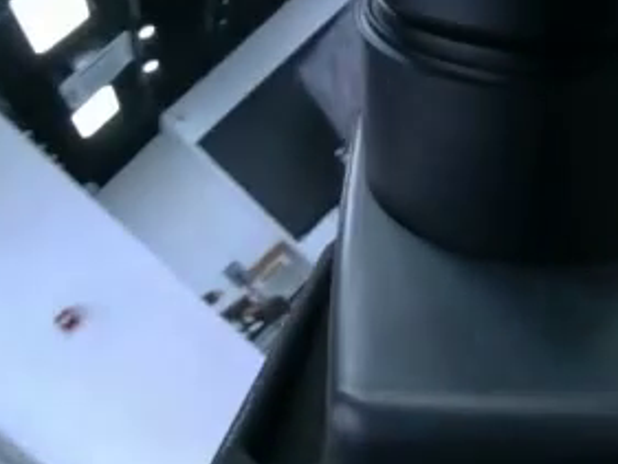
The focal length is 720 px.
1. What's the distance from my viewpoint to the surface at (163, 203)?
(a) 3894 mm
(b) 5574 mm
b
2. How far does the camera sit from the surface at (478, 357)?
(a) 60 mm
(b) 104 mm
a
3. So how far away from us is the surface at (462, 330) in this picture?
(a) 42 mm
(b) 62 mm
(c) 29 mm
b
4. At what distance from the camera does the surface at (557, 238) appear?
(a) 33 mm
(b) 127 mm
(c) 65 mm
c
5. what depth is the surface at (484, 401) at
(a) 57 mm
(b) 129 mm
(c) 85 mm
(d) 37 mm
a
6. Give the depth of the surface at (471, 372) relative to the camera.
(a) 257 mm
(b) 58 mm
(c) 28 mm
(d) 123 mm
b
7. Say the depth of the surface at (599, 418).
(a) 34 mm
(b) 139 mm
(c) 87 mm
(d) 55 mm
d
